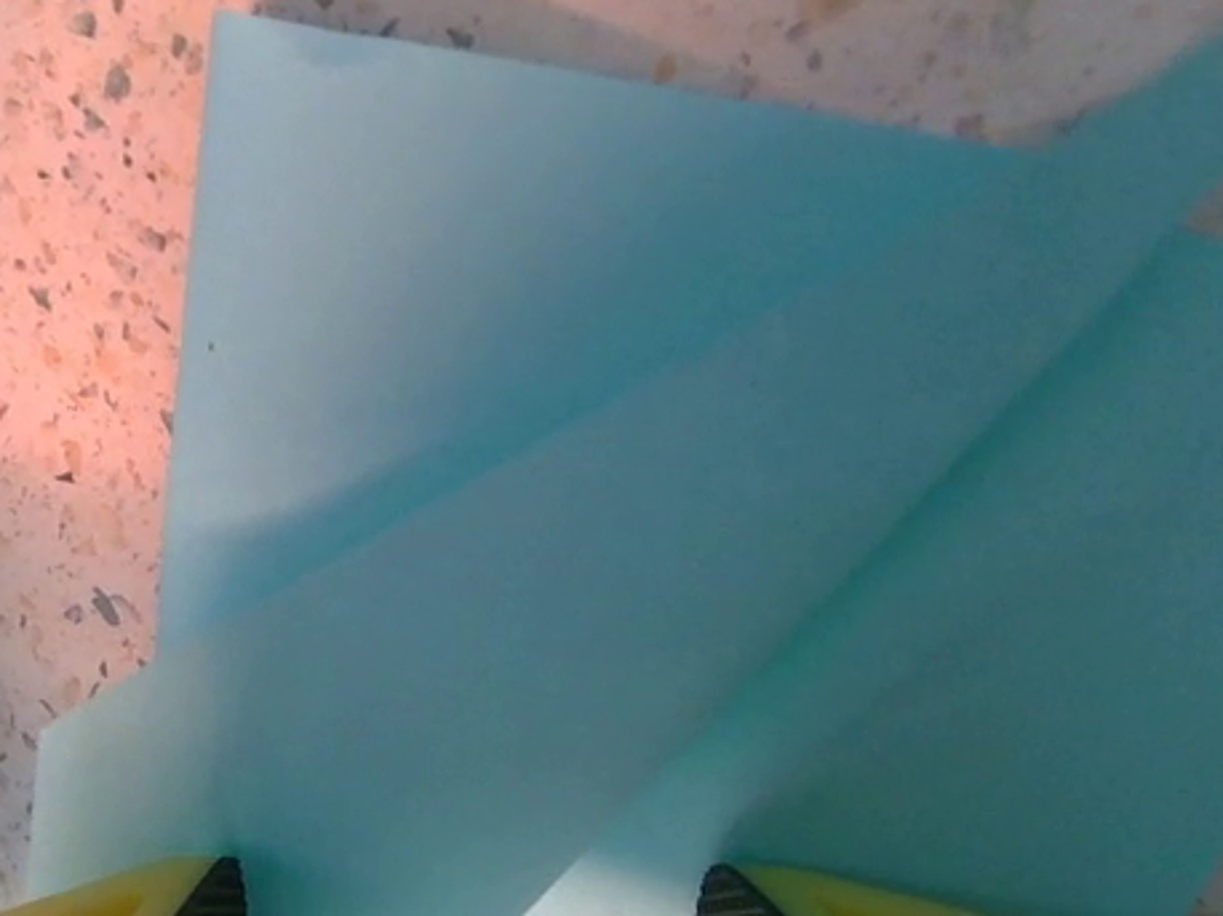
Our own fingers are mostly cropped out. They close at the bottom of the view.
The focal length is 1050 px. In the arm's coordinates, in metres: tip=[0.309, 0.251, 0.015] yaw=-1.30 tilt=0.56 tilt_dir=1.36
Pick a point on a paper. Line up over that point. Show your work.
Paper: pixel (588, 369)
Going straight down, the gripper lands at: (508, 880)
Offset right in the picture ≈ 0.007 m
Offset up in the picture ≈ 0.047 m
Picture right, in the arm's axes = (cos(yaw), sin(yaw)) = (cos(-1.30), sin(-1.30)) = (0.267, -0.964)
Picture up, in the arm's axes = (-sin(yaw), cos(yaw)) = (0.964, 0.267)
Move = offset right × picture right + offset up × picture up = 0.007 × (0.267, -0.964) + 0.047 × (0.964, 0.267) = (0.047, 0.006) m
Target = tip + move = (0.309, 0.251) + (0.047, 0.006) = (0.356, 0.257) m
Length of the move = √(0.047² + 0.006²) = 0.047 m
Lined up before the move (within 0.02 m)? 0.047 ≥ 0.02, so no
